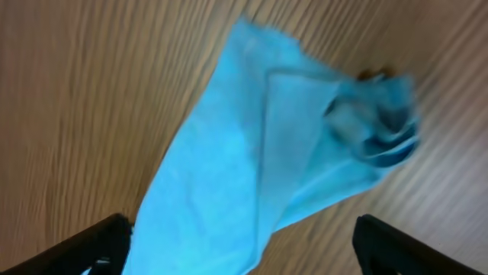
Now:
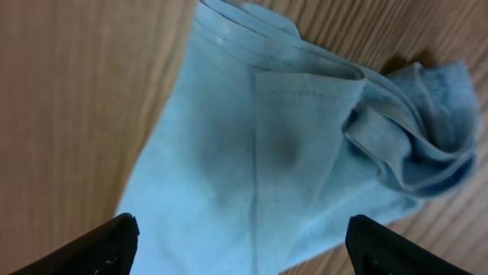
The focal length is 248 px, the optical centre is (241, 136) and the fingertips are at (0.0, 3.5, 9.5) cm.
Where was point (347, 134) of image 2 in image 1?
[327, 119]
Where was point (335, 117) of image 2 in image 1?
[319, 106]
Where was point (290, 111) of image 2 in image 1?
[291, 99]
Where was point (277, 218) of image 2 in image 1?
[274, 186]
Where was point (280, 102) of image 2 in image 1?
[284, 92]
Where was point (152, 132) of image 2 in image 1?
[190, 113]
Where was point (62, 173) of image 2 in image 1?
[116, 142]
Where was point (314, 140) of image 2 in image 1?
[304, 124]
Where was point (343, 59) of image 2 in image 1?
[329, 68]
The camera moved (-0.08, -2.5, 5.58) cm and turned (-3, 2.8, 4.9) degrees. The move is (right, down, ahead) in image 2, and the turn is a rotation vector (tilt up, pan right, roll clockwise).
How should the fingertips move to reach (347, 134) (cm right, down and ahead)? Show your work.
Match in image 1: (327, 119)
Lens distortion: small
With the camera's turn undone = (327, 119) rotated by (3, -2.8, -4.9) degrees = (312, 100)
Disparity in x = 312 - 347 = -35 px
Pixels from centre = 312 - 241 = 71 px
Depth = (focal length * move right - pixels from centre * move ahead) / disparity = (248 * (-0.08) - 71 * 5.58) / (-35) = (-19.84 - 396.18) / (-35) = -416.02 / (-35) = 11.9 cm
Right of the camera = (x - centre x) * depth / focal length = (347 - 241) * 11.9 / 248 = 5.1 cm
Down from the camera = (y - centre y) * depth / focal length = (134 - 136) * 11.9 / 248 = -0.1 cm
From the fingertips = (right, down, depth) - fingertips = (5.1, -0.1, 11.9) - (0.0, 3.5, 9.5) = (5.1, -3.6, 2.4) cm
Is that point where the fingertips would close? no
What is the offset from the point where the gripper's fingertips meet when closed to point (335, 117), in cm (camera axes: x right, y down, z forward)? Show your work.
Match in image 1: (319, 106)
Lens distortion: small
With the camera's turn undone = (319, 106) rotated by (3, -2.8, -4.9) degrees = (303, 87)
Disparity in x = 303 - 335 = -32 px
Pixels from centre = 303 - 241 = 62 px
Depth = (focal length * move right - pixels from centre * move ahead) / disparity = (248 * (-0.08) - 62 * 5.58) / (-32) = (-19.84 - 345.96) / (-32) = -365.8 / (-32) = 11.4 cm
Right of the camera = (x - centre x) * depth / focal length = (335 - 241) * 11.4 / 248 = 4.3 cm
Down from the camera = (y - centre y) * depth / focal length = (117 - 136) * 11.4 / 248 = -0.9 cm
From the fingertips = (right, down, depth) - fingertips = (4.3, -0.9, 11.4) - (0.0, 3.5, 9.5) = (4.3, -4.4, 1.9) cm
Is that point where the fingertips would close? no
